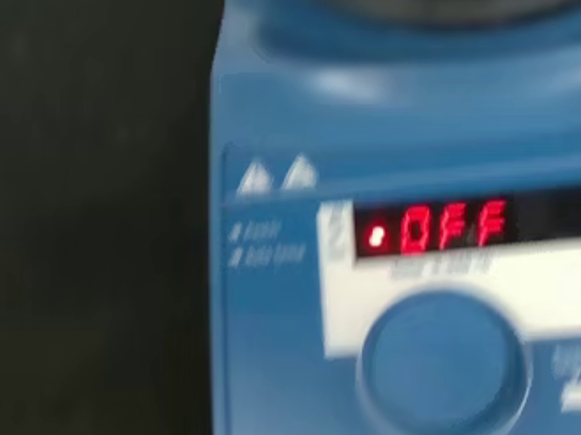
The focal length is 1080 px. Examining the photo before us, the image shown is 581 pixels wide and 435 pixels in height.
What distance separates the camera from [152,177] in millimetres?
366

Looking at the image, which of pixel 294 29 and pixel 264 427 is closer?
pixel 264 427

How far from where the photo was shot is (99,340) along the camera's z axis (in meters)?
0.328

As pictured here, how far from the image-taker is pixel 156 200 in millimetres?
359

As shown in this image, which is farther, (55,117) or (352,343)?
(55,117)

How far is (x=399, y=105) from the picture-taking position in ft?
0.989

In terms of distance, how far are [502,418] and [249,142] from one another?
10.6cm

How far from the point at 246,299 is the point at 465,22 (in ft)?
0.336

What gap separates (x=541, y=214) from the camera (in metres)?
0.274

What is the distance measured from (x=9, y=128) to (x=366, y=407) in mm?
194

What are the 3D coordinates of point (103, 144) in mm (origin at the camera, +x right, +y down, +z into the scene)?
(-65, -26, 380)

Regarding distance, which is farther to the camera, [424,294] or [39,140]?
[39,140]

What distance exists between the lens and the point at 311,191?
29.3cm

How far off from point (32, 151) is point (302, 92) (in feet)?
0.391

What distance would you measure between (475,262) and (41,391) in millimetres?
134

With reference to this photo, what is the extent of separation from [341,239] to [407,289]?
0.023 metres

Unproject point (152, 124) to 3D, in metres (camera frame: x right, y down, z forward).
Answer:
(-0.048, -0.033, 0.382)

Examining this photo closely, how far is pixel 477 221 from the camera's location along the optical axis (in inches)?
10.91

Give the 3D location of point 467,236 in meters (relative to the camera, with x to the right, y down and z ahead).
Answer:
(0.045, 0.005, 0.276)

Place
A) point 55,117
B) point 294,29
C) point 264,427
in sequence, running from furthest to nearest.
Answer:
1. point 55,117
2. point 294,29
3. point 264,427

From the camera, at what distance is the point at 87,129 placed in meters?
0.386

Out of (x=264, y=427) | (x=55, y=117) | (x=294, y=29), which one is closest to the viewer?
(x=264, y=427)

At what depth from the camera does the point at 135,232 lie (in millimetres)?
352
